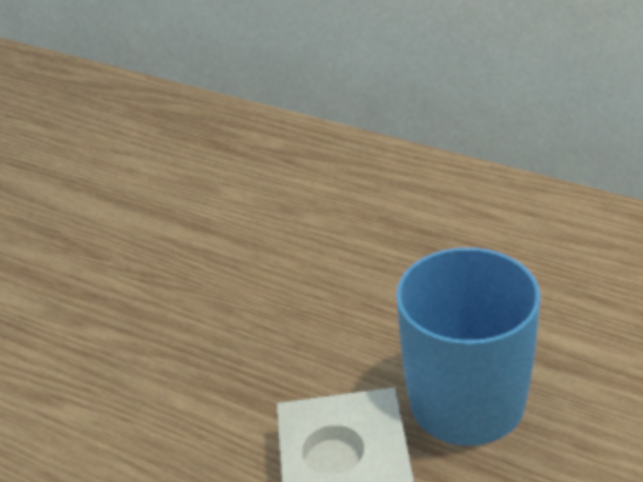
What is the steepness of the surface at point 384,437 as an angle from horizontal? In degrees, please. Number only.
0
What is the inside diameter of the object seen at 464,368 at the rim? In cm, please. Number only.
8.0
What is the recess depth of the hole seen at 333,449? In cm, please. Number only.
1.2
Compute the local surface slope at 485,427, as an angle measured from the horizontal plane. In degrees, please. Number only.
84
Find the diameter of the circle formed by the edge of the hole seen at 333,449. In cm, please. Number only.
3.7
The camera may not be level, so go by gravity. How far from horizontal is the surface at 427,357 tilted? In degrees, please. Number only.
88
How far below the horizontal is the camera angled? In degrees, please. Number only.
38
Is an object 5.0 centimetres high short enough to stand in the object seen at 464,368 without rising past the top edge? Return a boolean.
True
